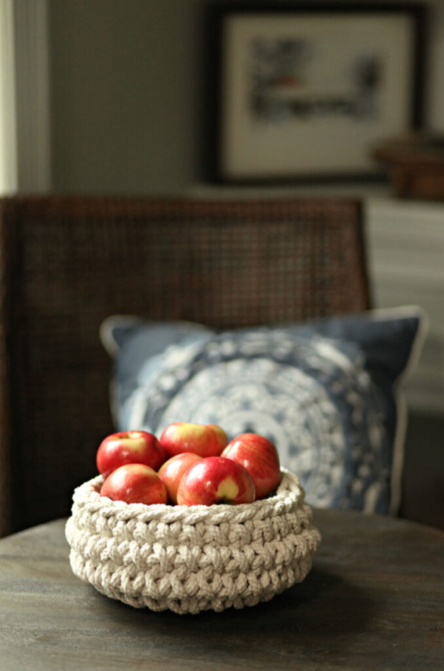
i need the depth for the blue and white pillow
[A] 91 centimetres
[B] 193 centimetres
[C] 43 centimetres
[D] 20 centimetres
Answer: B
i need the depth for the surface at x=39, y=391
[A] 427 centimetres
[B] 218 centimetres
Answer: B
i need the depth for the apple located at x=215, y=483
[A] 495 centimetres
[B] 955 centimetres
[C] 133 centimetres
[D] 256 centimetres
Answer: C
